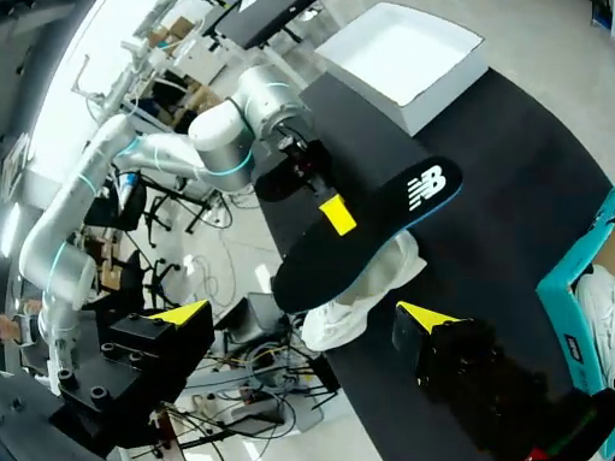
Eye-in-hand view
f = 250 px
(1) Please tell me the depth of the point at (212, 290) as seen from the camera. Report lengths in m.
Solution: 1.874 m
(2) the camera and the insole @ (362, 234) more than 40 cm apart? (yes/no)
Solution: no
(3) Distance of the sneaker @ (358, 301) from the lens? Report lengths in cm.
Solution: 37.4 cm
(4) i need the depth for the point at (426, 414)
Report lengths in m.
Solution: 0.348 m
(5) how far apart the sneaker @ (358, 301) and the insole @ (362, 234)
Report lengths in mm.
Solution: 150 mm
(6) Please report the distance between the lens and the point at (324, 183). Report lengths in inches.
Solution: 11.6 in
